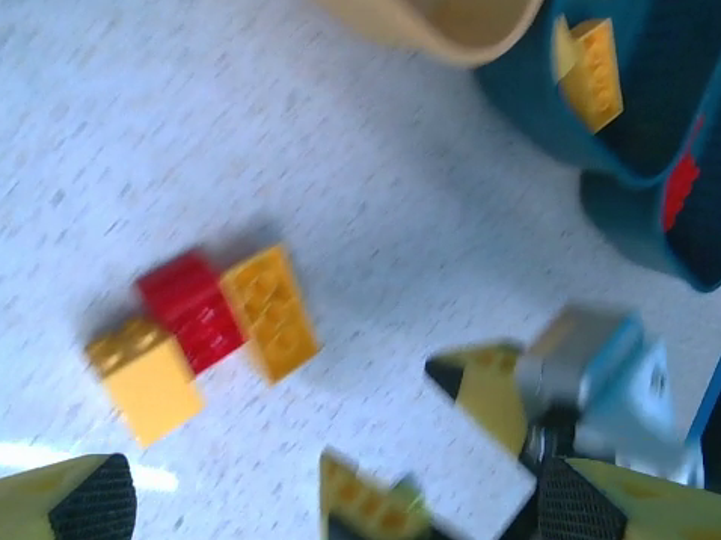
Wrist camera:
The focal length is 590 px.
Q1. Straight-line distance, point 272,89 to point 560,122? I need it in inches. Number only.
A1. 6.1

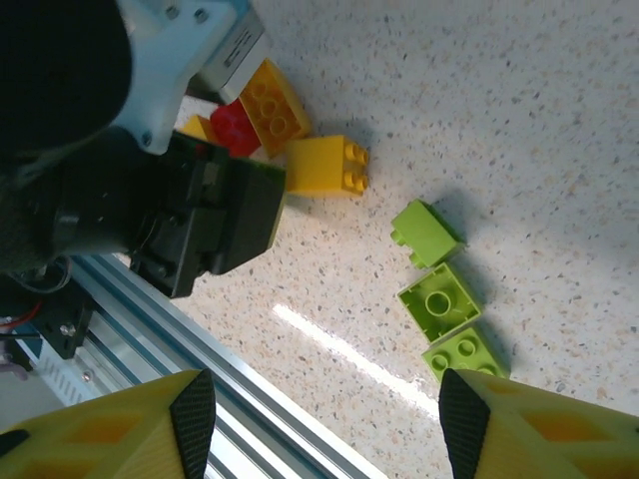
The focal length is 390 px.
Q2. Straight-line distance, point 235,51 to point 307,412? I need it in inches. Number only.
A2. 8.7

